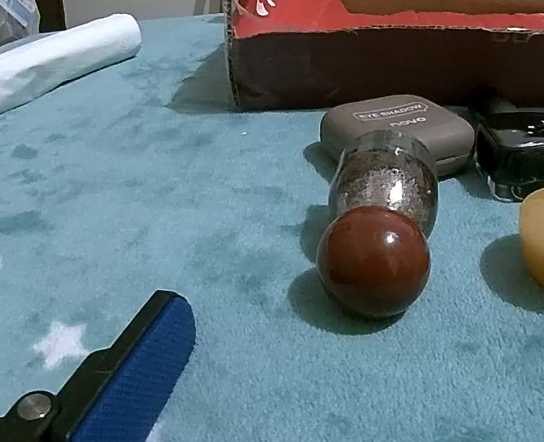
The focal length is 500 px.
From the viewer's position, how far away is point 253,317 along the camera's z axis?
0.122 m

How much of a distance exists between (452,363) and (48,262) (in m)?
0.120

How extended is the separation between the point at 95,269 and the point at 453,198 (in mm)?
116

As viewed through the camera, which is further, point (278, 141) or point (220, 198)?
point (278, 141)

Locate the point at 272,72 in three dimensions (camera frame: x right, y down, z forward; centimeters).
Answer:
(-0.1, -6.7, 22.5)

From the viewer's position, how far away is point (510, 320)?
0.108m

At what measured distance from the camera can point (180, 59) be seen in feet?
1.147

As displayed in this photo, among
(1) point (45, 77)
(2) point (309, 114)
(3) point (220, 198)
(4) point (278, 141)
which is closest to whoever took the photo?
(3) point (220, 198)

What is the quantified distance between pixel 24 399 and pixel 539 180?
15.6 centimetres

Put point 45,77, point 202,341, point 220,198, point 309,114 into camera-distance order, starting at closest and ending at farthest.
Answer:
point 202,341
point 220,198
point 309,114
point 45,77

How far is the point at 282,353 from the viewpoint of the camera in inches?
4.37

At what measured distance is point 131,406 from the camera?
9.0 centimetres

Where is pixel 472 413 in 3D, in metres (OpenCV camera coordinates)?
(0.037, 0.039, 0.088)

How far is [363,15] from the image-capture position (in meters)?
0.436

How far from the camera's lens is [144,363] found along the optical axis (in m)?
0.095

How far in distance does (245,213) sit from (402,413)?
0.290 feet

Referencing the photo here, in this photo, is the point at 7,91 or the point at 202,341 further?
the point at 7,91

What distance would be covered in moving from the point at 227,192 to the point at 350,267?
0.259 ft

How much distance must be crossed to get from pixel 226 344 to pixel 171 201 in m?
0.073

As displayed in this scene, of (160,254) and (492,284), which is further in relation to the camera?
(160,254)

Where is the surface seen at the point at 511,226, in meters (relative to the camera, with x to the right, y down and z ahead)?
(0.072, 0.003, 0.140)

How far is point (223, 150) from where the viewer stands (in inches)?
8.11

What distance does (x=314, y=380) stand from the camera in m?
0.103
